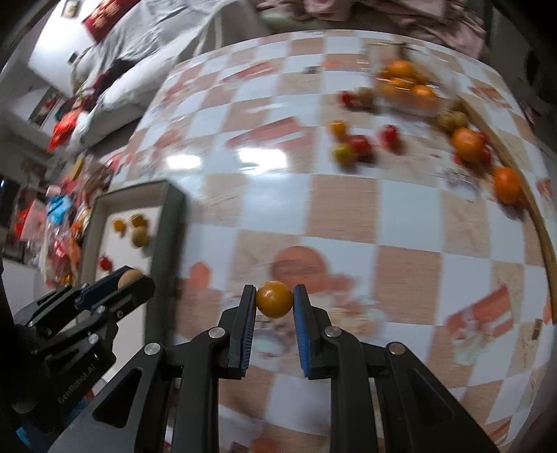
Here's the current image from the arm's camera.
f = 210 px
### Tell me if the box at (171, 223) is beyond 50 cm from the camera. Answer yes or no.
No

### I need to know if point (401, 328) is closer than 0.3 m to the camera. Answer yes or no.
Yes

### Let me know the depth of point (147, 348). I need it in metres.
0.061

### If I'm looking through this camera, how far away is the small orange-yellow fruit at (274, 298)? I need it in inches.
4.4

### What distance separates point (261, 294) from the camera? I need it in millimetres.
115

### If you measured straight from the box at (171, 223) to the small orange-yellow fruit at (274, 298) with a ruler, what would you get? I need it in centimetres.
17.0

